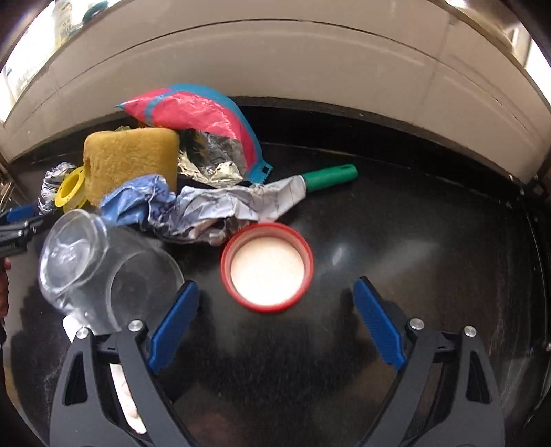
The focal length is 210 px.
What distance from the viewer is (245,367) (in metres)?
0.10

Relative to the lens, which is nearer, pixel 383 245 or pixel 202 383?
pixel 202 383

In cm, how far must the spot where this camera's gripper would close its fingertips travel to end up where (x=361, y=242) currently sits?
6.3

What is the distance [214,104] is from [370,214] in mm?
136

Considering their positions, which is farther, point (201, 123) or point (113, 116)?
point (113, 116)

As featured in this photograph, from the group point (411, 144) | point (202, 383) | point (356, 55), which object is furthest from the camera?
point (411, 144)

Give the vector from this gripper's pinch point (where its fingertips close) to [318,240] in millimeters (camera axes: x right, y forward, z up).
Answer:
(27, 9, 26)

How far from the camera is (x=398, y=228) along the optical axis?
0.473 ft

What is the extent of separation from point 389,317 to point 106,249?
12.1 cm

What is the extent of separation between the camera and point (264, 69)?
0.14 metres

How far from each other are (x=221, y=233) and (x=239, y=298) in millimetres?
36

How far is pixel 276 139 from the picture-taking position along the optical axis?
182 millimetres

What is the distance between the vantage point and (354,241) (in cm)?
13.9

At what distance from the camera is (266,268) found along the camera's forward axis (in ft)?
0.38

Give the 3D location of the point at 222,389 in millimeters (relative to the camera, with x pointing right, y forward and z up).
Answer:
(-30, 91, -93)

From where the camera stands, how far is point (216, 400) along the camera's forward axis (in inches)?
3.42

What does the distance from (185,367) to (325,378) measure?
8.1 cm

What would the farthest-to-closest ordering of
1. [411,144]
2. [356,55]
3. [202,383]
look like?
[411,144], [356,55], [202,383]

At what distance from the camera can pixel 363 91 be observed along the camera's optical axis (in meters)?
0.14

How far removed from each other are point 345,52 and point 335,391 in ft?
0.75

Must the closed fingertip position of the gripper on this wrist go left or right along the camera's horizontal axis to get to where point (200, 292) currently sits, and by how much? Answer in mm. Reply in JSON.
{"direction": "left", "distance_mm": 48}

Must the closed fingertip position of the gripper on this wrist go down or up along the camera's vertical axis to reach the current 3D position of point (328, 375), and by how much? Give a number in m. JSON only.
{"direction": "down", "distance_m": 0.049}

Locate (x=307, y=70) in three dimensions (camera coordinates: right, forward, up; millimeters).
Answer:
(24, 134, 123)

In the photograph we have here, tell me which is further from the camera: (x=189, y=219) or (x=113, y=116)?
(x=113, y=116)

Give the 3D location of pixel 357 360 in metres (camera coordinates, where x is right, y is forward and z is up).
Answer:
(0.048, 0.100, -0.080)

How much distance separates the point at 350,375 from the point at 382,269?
7.2 centimetres

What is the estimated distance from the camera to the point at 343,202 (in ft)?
0.51
